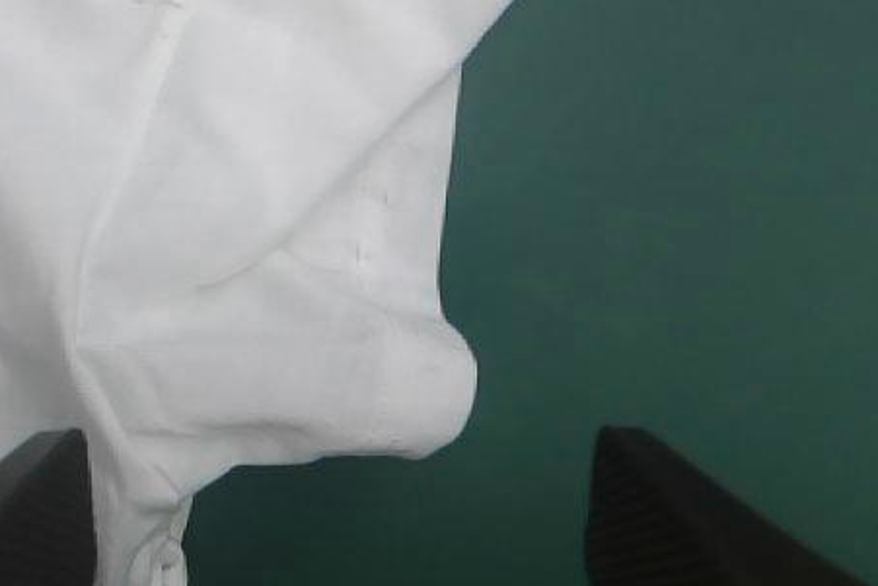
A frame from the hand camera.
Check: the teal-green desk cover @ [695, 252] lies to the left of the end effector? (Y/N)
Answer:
N.
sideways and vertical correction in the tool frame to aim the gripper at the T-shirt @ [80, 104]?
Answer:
Left by 5.8 centimeters, up by 2.5 centimeters.
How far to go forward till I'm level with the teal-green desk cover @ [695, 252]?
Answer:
12.5 centimeters.
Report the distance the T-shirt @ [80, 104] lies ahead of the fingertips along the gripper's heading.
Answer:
11.8 centimeters.
